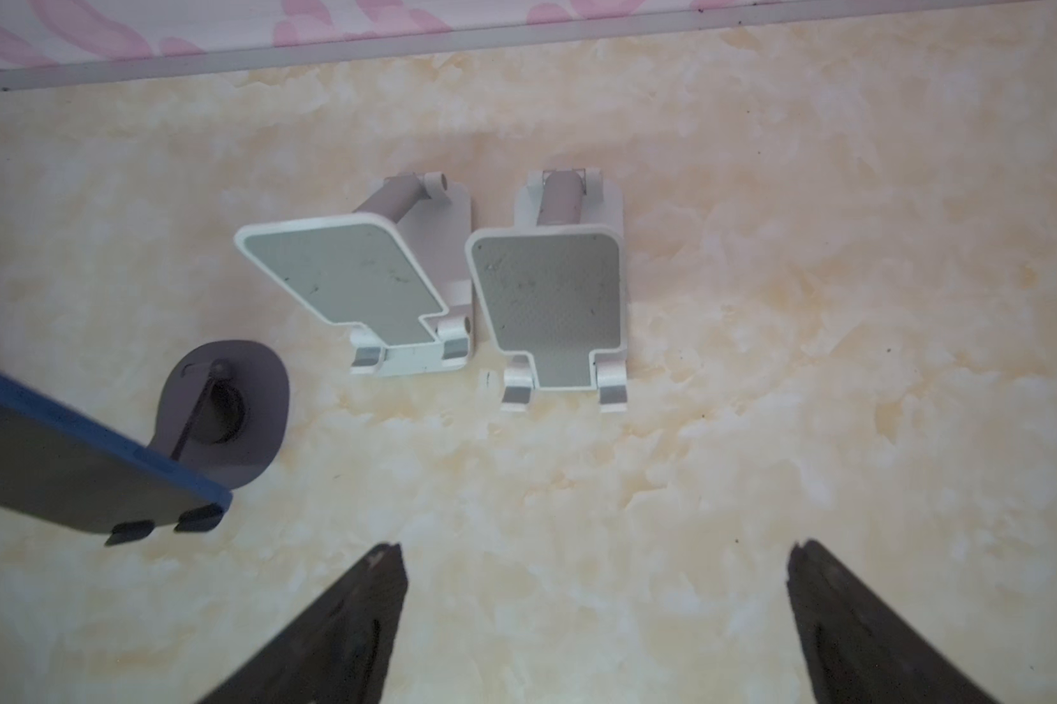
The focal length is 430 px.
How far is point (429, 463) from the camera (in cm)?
24.3
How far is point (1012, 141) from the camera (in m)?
0.259
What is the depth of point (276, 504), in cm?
24.4
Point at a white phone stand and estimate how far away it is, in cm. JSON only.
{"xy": [547, 266], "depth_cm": 17.7}
